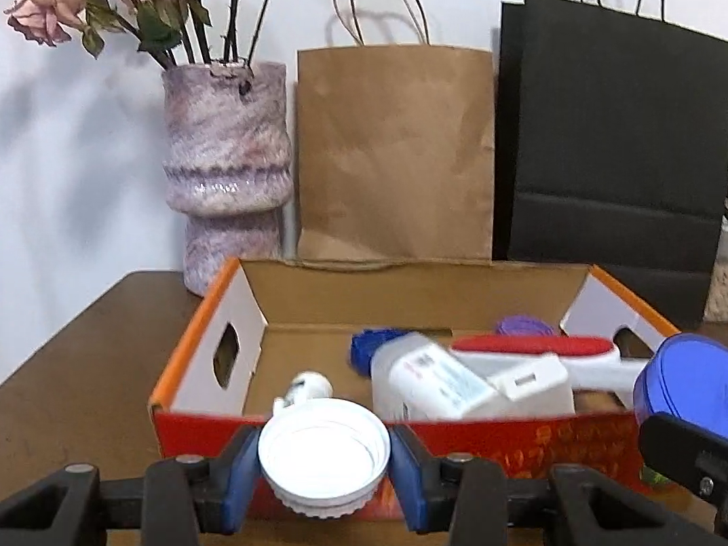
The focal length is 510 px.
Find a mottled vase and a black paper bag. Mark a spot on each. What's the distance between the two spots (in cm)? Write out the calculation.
Mottled vase: pixel (228, 158), depth ≈ 44.7 cm
Black paper bag: pixel (613, 114), depth ≈ 40.5 cm
Gap in the image plane ≈ 37.0 cm
Depth gap = 44.7 - 40.5 = 4.2 cm
Straight-line distance = sqrt(gap in the image plane^2 + depth gap^2) = sqrt(37.0^2 + 4.2^2) = 37.2 cm
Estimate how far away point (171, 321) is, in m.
0.477
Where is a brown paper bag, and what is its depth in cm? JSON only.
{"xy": [395, 127], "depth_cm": 48.2}
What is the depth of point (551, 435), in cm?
22.3
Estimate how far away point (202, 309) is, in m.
0.323
